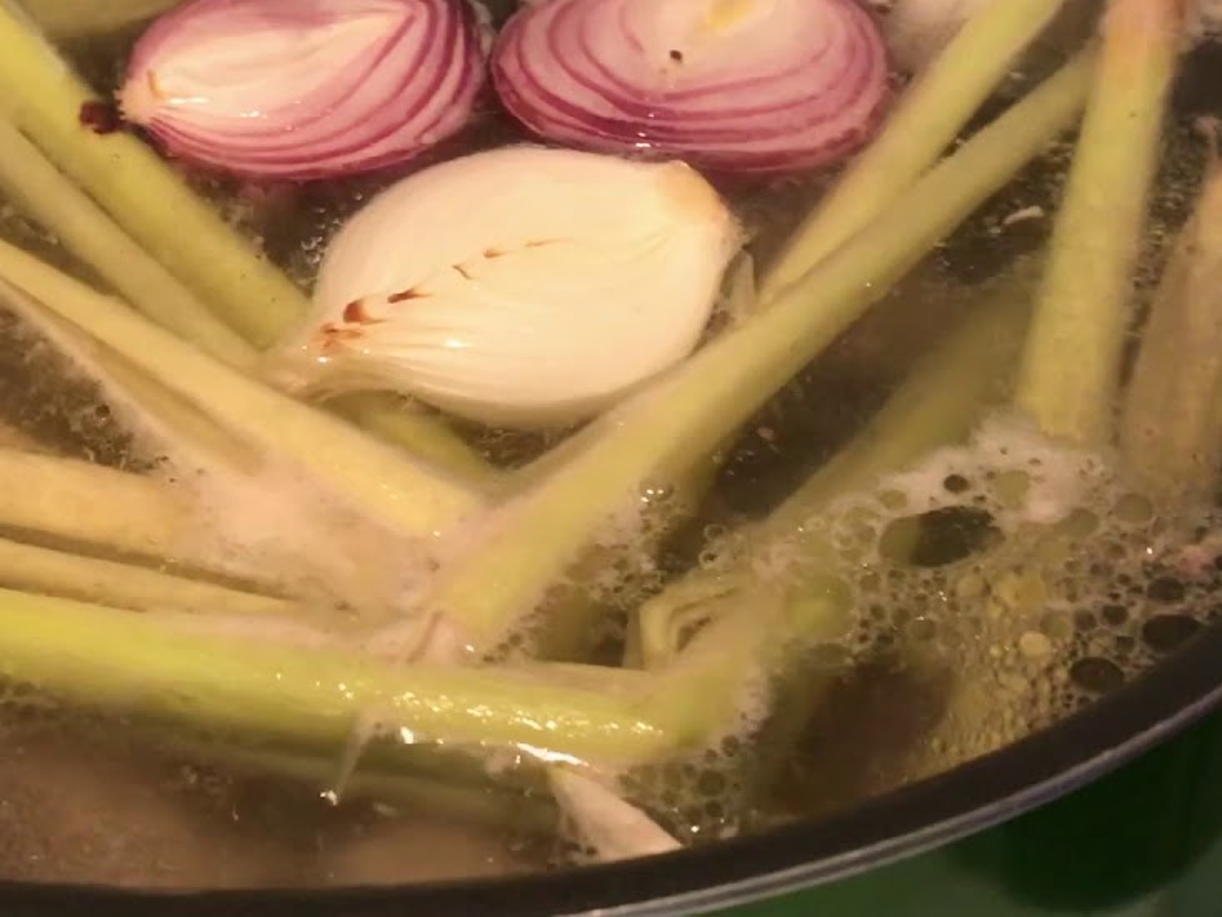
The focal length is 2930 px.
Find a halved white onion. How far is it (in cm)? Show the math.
Location: (519, 284)
Opposite edges: (280, 352), (736, 240)
Apparent size = √((736 - 280)² + (352 - 240)²) = 470 px
Real size ≈ 7.1 cm
Depth = focal length · real size / apparent size = 2930 · 7.1 / 470 = 44.3 cm
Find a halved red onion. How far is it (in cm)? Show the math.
Location: (701, 59)
Opposite edges: (490, 64), (884, 59)
Apparent size = √((884 - 490)² + (64 - 59)²) = 394 px
Real size ≈ 6.4 cm
Depth = focal length · real size / apparent size = 2930 · 6.4 / 394 = 47.6 cm
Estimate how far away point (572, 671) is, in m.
0.404
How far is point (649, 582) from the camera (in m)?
0.420
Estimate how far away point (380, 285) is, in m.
0.444
